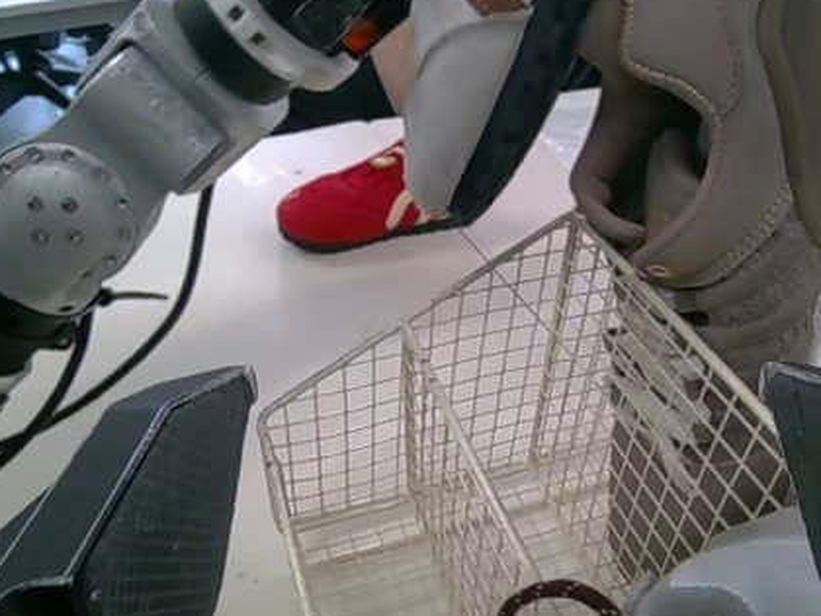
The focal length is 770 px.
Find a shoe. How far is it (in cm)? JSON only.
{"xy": [354, 206], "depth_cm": 58.0}
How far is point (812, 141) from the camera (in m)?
0.221
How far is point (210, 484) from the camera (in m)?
0.086
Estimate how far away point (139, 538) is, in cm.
6.8
